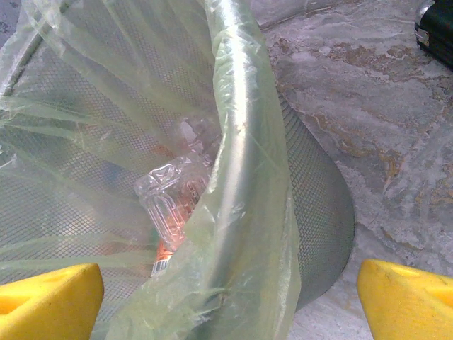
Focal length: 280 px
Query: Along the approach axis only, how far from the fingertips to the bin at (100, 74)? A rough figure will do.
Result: 7in
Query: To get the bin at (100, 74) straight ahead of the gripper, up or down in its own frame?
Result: Up
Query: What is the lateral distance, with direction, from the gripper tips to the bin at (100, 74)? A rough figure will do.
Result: Left 4in
